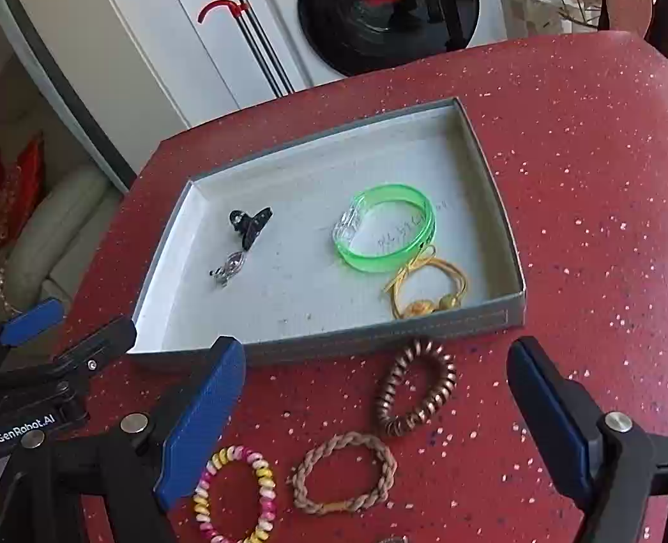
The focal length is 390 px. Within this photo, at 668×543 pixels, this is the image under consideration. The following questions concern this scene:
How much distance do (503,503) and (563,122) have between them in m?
0.31

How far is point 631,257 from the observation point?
0.20 m

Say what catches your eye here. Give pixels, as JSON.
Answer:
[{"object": "braided tan bracelet", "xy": [343, 473]}, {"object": "brown coil hair tie", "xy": [416, 388]}, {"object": "pink-and-yellow coil bracelet", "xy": [234, 499]}]

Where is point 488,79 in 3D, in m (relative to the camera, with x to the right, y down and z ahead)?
(0.167, -0.210, 0.370)

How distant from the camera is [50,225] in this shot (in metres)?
0.86

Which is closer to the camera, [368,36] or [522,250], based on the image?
[522,250]

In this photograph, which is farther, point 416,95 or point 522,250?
point 416,95

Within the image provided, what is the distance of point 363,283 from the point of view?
0.27m

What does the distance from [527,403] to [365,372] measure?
14.9cm

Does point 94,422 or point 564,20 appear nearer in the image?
point 94,422

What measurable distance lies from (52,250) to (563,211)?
1.10 meters

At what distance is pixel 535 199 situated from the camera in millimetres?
258

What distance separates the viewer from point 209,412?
9.2 cm

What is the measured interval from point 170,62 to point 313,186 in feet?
2.56

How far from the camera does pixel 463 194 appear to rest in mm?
283

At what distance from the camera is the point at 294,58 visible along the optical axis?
3.356ft

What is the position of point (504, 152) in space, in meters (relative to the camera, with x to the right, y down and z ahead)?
(0.143, -0.099, 0.297)

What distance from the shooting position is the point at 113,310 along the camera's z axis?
0.38m
